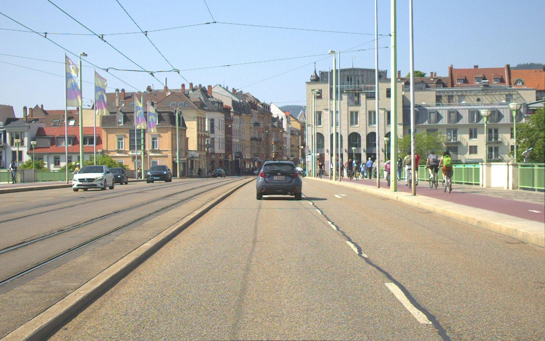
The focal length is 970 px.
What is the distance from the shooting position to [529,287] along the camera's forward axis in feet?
38.1

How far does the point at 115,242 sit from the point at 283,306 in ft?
22.3

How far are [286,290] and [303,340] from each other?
299 cm

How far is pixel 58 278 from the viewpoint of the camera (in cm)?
1150

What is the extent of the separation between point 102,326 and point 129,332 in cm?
34

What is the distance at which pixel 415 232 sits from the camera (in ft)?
65.8

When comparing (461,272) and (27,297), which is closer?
(27,297)

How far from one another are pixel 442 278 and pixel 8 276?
5390 mm

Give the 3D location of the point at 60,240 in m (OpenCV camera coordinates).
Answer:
(-3.62, 1.26, 16.77)

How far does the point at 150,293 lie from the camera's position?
35.3 feet

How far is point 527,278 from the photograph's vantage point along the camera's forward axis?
12.5 m

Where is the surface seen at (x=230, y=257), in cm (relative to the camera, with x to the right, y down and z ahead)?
(-61, 135, 1458)

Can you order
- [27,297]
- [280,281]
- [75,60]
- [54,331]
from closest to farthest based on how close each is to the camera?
[54,331] < [27,297] < [280,281] < [75,60]

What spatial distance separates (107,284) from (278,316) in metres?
2.41

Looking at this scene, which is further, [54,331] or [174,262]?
[174,262]

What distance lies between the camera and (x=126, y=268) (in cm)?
1218

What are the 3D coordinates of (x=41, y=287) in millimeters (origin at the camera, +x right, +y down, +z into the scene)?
(-2521, 1311, 10703)

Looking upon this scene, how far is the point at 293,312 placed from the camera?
9534 millimetres

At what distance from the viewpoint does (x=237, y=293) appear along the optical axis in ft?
35.2

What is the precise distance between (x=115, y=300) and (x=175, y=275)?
2125mm

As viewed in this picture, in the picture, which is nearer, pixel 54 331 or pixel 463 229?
pixel 54 331

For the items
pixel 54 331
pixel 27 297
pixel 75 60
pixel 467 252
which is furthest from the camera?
pixel 75 60

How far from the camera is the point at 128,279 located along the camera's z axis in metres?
11.8
